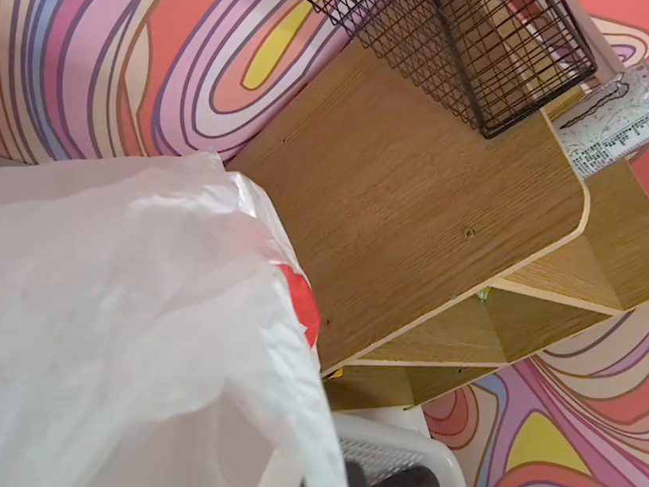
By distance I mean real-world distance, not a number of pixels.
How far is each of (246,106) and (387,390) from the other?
15.99 inches

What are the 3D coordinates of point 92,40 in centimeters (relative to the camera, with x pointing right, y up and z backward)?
(-20.5, 16.9, -45.9)

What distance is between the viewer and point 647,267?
0.59 meters

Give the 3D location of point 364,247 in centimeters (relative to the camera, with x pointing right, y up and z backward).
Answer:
(3.5, -0.2, -46.5)

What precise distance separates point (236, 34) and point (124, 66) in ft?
0.36

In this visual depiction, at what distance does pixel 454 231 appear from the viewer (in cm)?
40.5

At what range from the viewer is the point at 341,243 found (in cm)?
48.4

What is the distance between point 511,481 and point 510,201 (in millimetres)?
531

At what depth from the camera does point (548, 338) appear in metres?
0.65

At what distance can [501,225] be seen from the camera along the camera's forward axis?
14.91 inches

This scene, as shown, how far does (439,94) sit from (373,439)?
0.33 meters

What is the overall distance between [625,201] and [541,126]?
31.2 cm

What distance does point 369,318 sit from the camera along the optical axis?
0.45m

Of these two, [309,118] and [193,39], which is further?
[309,118]

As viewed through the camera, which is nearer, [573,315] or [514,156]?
[514,156]

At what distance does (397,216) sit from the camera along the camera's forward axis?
0.45m

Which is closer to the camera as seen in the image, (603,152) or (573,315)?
(603,152)

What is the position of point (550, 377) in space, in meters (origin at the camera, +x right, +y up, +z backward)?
(0.314, -0.171, -0.752)

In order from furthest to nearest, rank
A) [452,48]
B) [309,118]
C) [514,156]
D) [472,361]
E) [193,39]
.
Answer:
[472,361], [309,118], [193,39], [452,48], [514,156]

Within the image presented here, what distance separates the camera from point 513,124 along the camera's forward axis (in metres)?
0.38

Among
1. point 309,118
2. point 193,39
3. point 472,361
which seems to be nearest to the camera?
point 193,39

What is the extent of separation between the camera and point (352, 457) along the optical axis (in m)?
0.56

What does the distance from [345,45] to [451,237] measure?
24.4 centimetres
